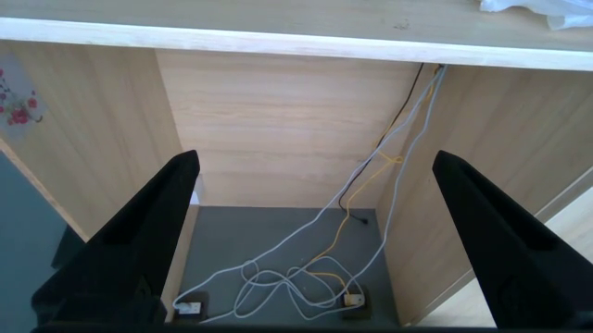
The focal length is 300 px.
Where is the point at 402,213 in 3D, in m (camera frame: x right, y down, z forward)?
(0.350, 0.117, 1.004)

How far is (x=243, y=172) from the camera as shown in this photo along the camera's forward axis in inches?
42.89

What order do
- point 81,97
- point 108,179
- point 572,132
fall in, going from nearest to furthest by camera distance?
point 572,132
point 81,97
point 108,179

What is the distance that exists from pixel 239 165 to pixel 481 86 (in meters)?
0.736

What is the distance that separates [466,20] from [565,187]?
1.105 ft

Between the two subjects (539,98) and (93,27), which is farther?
(539,98)

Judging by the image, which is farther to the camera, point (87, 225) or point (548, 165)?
point (87, 225)

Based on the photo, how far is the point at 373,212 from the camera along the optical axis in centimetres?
125.7

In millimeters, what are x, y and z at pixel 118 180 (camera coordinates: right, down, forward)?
(-364, 6, 625)

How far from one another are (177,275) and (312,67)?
0.792m

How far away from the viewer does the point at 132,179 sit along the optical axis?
2.218 feet

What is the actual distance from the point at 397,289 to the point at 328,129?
0.590 metres

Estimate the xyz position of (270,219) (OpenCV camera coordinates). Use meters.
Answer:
(-0.101, 0.166, 1.197)

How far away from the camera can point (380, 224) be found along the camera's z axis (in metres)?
1.211

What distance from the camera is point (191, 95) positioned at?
0.836m

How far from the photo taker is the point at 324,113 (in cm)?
90.2

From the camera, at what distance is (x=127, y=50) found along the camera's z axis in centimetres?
63.3

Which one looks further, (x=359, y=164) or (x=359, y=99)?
(x=359, y=164)

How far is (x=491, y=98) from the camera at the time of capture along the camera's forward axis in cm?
61.5

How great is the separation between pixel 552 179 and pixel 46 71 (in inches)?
30.36

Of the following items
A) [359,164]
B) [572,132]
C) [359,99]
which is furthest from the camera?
[359,164]

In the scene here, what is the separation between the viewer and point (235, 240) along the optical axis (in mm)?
1137

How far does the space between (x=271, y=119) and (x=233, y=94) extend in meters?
0.135
